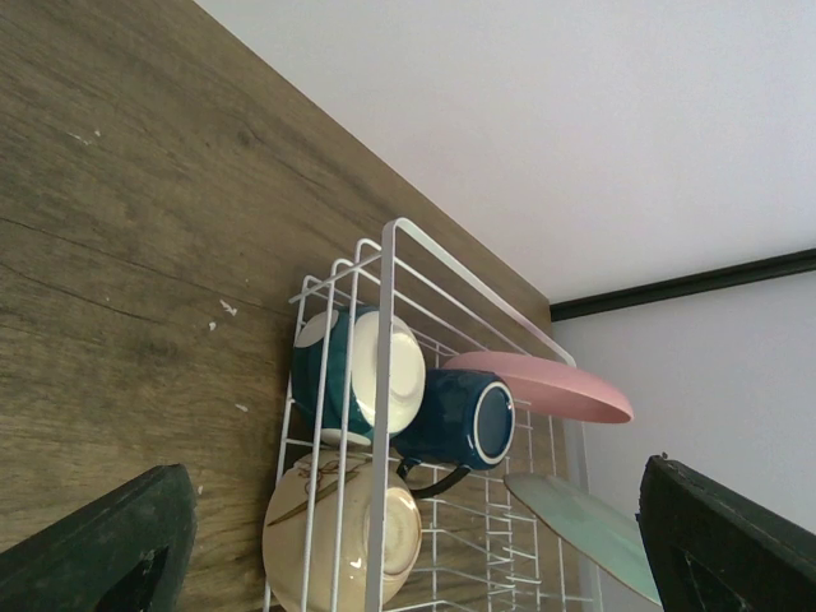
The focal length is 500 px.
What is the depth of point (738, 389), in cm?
82.8
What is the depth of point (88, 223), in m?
0.286
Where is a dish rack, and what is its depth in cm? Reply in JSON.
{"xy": [480, 528], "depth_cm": 58.6}
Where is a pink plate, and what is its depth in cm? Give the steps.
Pixel: (559, 389)
Edge pixels: (446, 362), (631, 408)
Size in the image = sqrt((631 - 446)^2 + (408 - 362)^2) = 191 px
True size ≈ 17.5 cm
Distance = focal length * true size / size in the image = 500 * 17.5 / 191 = 45.8 cm
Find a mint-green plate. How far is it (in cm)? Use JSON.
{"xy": [604, 534], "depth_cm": 37.7}
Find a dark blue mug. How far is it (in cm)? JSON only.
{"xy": [463, 426], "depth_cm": 40.2}
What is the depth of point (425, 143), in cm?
55.2
